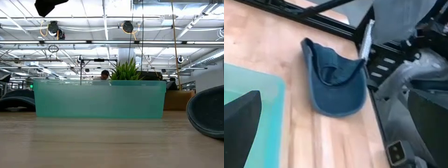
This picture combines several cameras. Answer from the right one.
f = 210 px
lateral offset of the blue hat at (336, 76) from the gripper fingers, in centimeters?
Right 5.0 centimeters

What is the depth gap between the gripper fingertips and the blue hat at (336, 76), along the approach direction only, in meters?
Approximately 0.409 meters

